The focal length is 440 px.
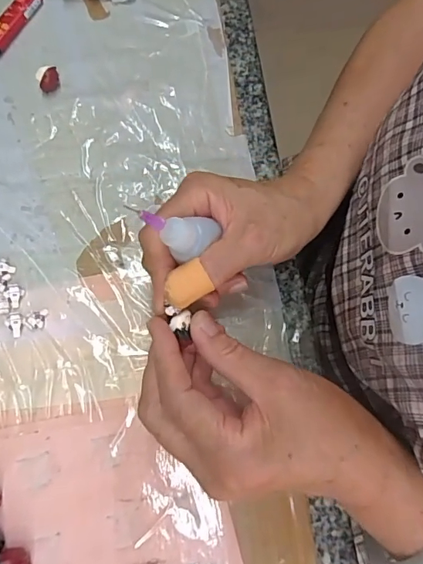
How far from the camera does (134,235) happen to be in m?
0.321

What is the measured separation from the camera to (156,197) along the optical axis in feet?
1.083

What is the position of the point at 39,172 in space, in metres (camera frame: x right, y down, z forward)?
(-0.132, -0.084, 0.330)

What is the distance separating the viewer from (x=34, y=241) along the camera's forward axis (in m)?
0.314

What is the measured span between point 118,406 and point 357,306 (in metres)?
0.160

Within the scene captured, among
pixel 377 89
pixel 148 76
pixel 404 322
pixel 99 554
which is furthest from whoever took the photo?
pixel 148 76

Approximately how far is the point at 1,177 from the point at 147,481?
0.780ft

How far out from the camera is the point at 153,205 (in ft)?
1.078

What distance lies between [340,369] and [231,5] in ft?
1.108

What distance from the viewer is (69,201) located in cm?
32.4

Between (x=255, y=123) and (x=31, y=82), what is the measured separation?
187 millimetres

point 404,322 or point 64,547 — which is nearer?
point 404,322

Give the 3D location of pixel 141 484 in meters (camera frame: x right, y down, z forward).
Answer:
(-0.043, 0.122, 0.280)

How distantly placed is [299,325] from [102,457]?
15.5 centimetres

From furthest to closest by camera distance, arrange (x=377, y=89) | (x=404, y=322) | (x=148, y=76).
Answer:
(x=148, y=76), (x=377, y=89), (x=404, y=322)

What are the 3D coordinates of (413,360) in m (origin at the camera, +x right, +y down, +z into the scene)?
(0.093, 0.036, 0.209)

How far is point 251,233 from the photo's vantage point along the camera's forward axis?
245 mm

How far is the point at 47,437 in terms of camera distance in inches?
11.18

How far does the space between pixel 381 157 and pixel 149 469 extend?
0.232 metres

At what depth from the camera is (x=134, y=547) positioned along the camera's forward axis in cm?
27.2

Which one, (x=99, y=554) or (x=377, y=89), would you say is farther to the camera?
(x=377, y=89)

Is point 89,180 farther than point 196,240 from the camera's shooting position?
Yes

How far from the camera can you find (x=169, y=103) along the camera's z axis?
1.147 feet
